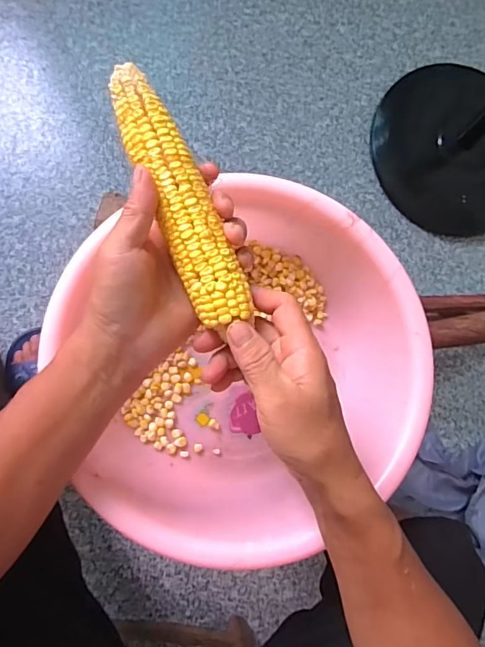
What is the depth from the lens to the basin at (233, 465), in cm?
42.8
